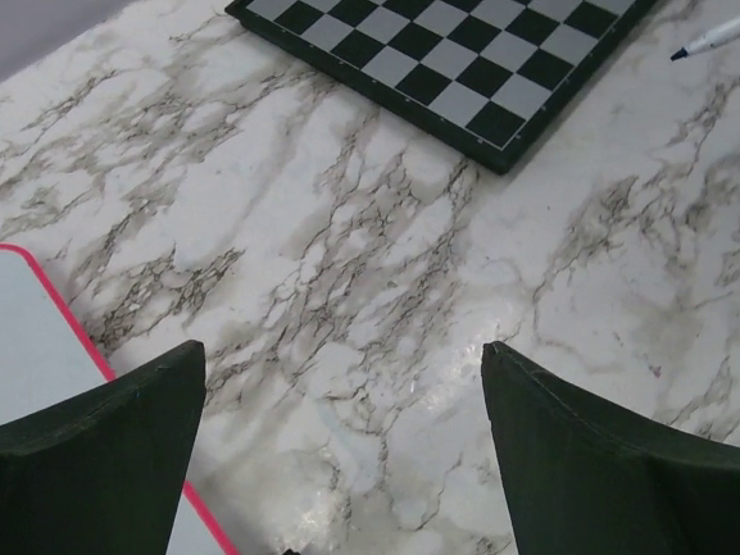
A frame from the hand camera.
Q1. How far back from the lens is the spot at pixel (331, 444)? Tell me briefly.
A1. Depth: 32.0 centimeters.

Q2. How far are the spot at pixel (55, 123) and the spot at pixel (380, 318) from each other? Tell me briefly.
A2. ~36.0 centimeters

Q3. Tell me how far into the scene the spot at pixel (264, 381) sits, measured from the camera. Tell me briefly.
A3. Roughly 34.2 centimeters.

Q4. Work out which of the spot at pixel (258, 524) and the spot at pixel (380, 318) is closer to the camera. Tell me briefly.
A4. The spot at pixel (258, 524).

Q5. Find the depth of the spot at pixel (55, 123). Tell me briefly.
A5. I'd say 46.2 centimeters.

